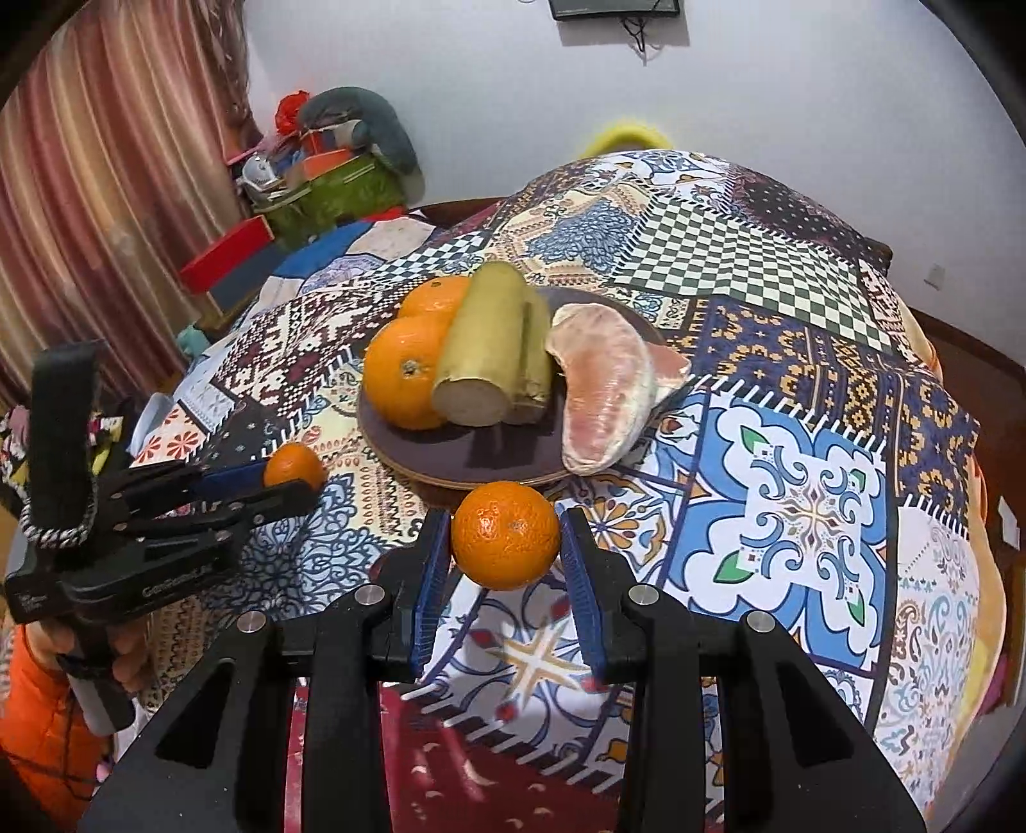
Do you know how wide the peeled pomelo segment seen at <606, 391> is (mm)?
44 mm
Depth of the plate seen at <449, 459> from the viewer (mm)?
207 mm
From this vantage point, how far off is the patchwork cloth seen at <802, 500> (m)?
0.149 m
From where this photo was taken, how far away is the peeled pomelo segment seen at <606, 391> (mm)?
173 mm
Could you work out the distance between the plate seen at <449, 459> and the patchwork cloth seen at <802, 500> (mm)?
183 mm
